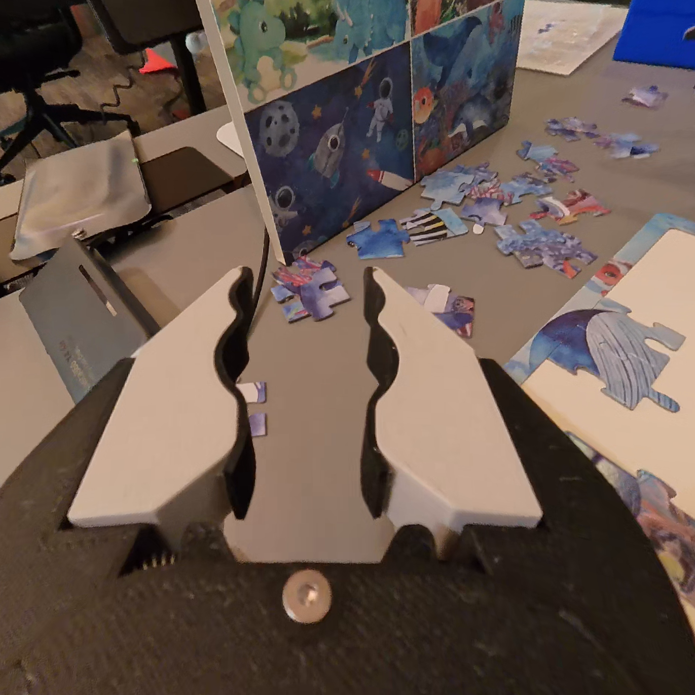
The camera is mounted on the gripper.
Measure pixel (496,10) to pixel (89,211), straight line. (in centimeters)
37.7cm
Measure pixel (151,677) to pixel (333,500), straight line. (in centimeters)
16.5cm
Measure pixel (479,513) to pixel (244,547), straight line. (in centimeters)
15.6cm
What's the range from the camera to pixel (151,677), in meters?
0.045m
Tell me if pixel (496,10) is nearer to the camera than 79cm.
Yes
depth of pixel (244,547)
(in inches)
7.5in
